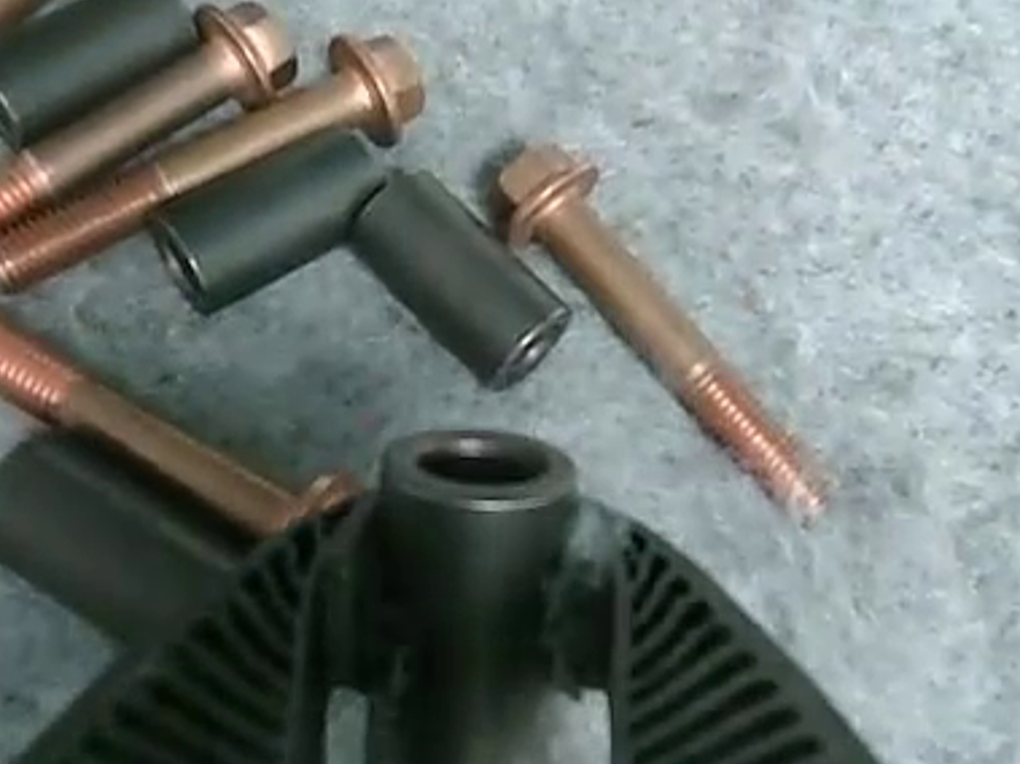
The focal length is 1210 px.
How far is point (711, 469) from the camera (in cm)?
18.6
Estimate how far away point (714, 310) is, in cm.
20.0
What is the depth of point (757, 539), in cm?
18.1
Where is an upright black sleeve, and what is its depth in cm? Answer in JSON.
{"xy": [464, 461], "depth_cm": 12.8}
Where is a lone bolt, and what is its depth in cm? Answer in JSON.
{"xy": [652, 313], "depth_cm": 18.9}
